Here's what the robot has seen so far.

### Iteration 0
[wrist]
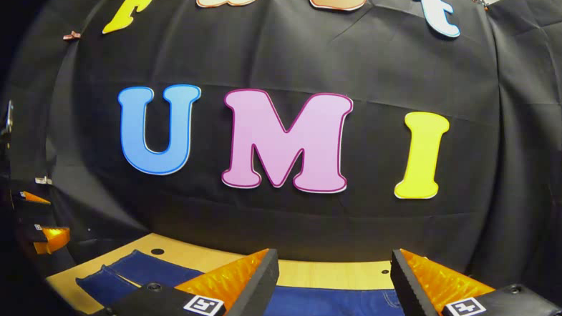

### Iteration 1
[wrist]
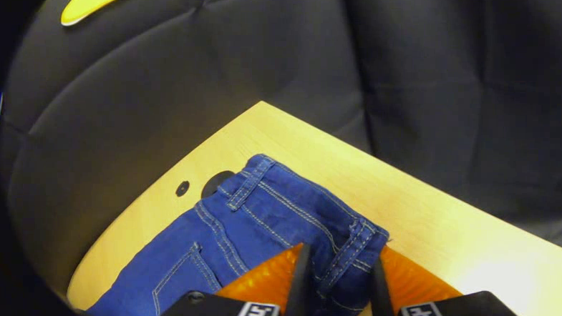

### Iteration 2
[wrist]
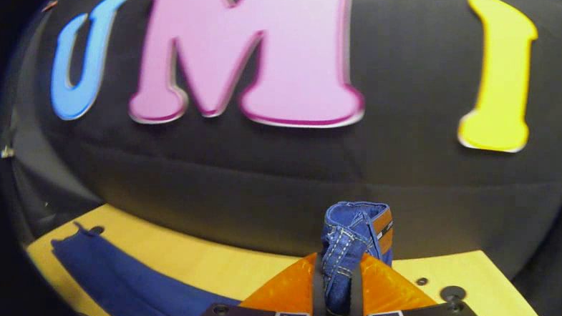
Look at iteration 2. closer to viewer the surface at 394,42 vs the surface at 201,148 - The surface at 394,42
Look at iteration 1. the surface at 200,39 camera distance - 0.31 m
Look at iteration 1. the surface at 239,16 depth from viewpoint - 0.33 m
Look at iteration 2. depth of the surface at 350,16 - 0.21 m
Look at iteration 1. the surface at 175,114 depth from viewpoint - 0.36 m
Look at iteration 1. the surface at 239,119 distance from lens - 0.41 m
